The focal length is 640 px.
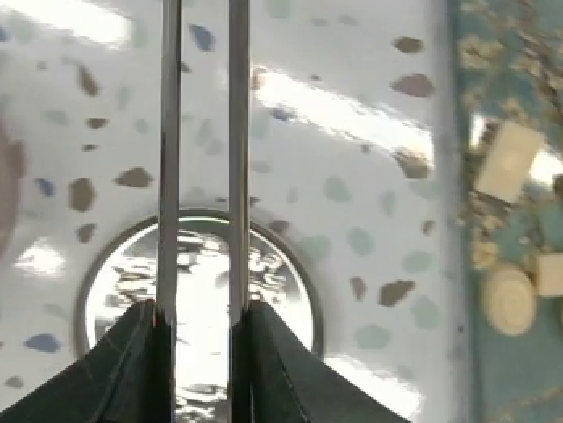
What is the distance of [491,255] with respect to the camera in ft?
1.121

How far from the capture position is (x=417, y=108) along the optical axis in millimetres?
337

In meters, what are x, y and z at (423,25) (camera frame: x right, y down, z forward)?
(0.070, -0.093, 0.332)

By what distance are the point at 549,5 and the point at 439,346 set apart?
0.591ft

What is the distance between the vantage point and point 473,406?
35.6 cm

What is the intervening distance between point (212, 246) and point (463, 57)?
0.159 meters

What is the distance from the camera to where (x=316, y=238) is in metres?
0.344

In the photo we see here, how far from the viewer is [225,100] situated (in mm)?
334

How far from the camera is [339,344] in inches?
13.81

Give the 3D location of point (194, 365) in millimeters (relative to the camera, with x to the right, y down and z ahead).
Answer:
(-49, 86, 348)

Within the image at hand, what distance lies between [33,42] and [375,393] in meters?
0.265

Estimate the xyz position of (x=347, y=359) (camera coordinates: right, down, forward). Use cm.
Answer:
(3.6, 8.1, 35.2)

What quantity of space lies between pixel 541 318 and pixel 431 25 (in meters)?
0.162

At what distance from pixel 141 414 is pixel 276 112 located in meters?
0.248

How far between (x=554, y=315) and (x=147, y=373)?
28.8 centimetres

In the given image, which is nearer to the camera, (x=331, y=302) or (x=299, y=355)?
(x=299, y=355)

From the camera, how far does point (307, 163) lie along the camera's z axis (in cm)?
33.9

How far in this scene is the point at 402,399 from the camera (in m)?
0.356

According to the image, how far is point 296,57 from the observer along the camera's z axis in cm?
33.2
